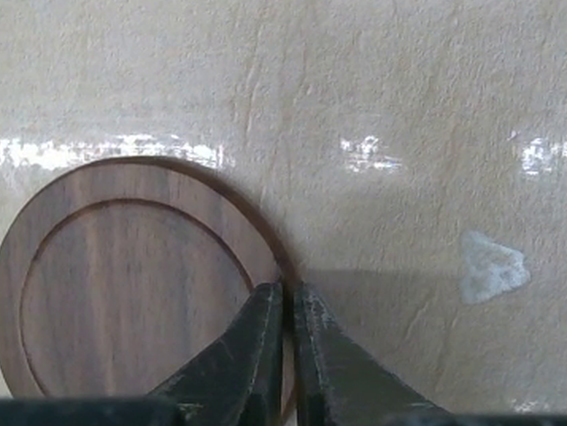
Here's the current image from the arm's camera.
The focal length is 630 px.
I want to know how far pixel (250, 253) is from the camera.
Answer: Approximately 155 millimetres.
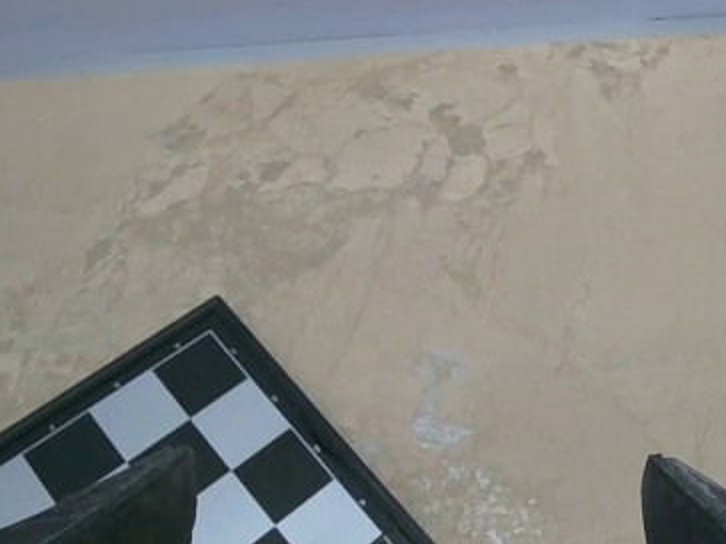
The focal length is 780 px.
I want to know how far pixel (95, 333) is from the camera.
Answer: Approximately 446 millimetres.
